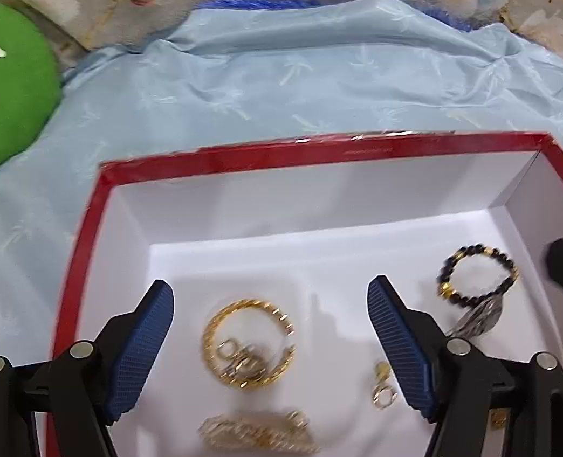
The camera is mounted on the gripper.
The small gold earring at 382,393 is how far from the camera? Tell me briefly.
18.8 cm from the camera.
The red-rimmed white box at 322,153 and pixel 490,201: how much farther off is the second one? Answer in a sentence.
My estimate is 6.1 cm.
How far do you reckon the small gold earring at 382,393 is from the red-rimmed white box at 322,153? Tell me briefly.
Somewhere around 15.6 cm.
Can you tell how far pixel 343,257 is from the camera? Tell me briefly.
About 24.4 cm from the camera.
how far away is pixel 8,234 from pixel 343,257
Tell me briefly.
31.9 cm
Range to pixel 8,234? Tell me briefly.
25.1 cm or so.
